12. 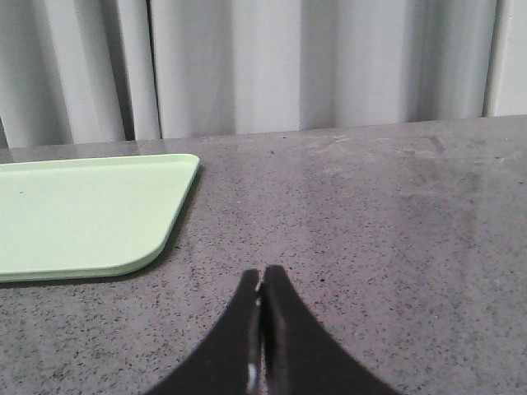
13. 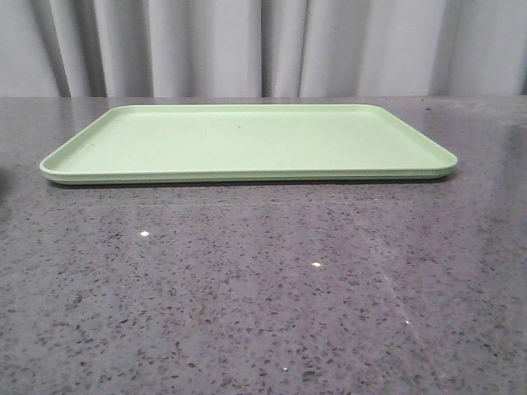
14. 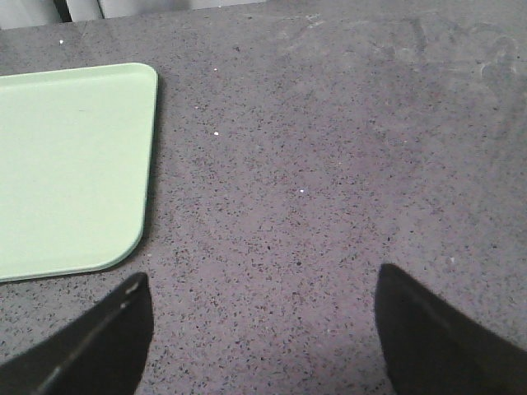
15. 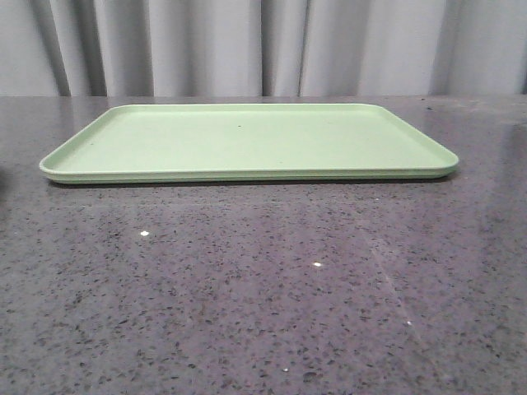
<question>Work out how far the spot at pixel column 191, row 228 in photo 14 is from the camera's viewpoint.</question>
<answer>The estimated depth of the spot at pixel column 191, row 228 in photo 14 from the camera is 0.337 m.</answer>
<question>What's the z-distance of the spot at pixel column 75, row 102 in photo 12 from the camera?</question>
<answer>Measured from the camera, the spot at pixel column 75, row 102 in photo 12 is 0.663 m away.</answer>
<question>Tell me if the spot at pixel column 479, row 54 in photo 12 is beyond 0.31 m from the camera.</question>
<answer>Yes</answer>
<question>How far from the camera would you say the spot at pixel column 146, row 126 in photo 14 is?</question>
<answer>The z-distance from the camera to the spot at pixel column 146, row 126 in photo 14 is 0.419 m.</answer>
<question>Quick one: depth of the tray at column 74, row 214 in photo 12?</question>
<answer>Along the camera's viewing axis, the tray at column 74, row 214 in photo 12 is 0.408 m out.</answer>
